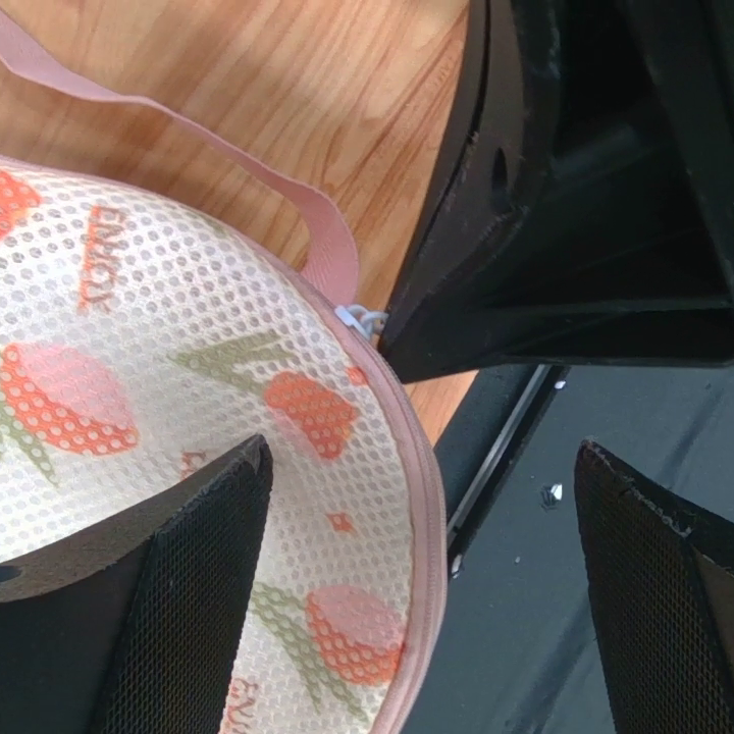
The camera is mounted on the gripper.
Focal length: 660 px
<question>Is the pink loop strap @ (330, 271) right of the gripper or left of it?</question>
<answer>Left</answer>
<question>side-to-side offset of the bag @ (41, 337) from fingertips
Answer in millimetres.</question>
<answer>78 millimetres left</answer>
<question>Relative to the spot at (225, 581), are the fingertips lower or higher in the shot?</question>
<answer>Higher</answer>
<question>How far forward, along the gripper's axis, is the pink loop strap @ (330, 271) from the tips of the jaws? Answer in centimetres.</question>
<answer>Roughly 7.5 centimetres</answer>
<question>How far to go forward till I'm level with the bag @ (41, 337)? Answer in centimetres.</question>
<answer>Roughly 1.0 centimetres</answer>
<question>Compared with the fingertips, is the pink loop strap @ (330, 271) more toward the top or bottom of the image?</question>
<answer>Top</answer>
